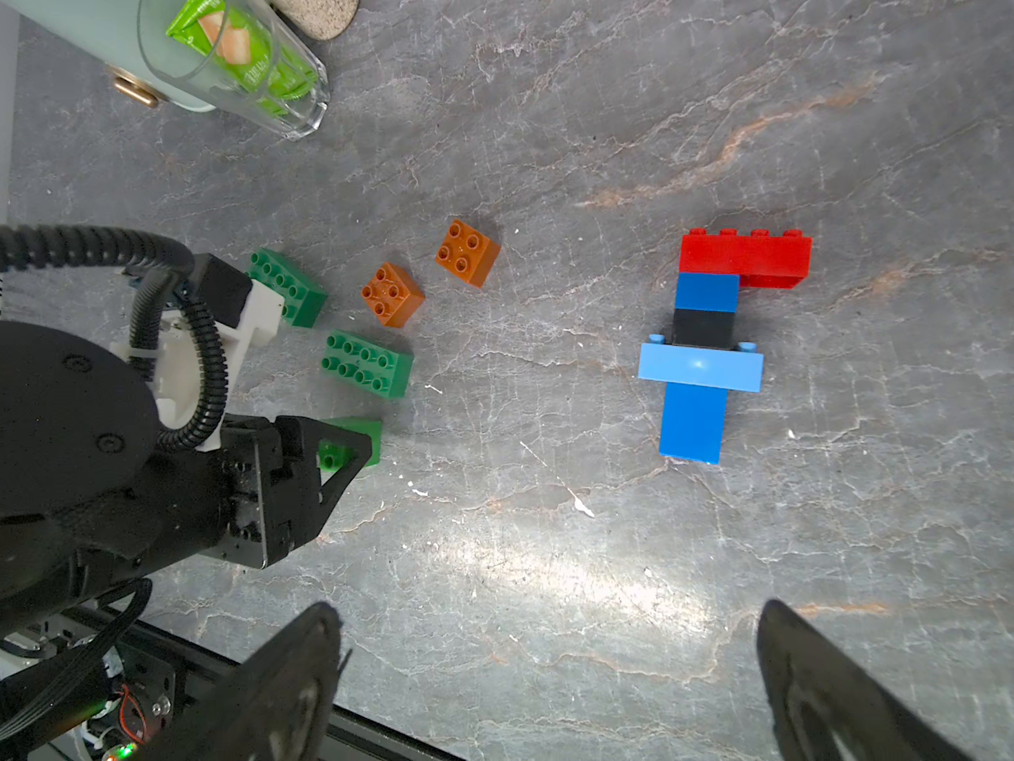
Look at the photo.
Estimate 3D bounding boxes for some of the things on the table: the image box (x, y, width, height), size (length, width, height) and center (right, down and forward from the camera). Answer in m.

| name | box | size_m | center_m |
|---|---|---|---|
| orange toy brick | [435, 219, 65, 69] | [0.035, 0.031, 0.024] | [-0.026, -0.081, 0.300] |
| orange toy brick | [361, 263, 64, 65] | [0.035, 0.035, 0.024] | [-0.081, -0.059, 0.323] |

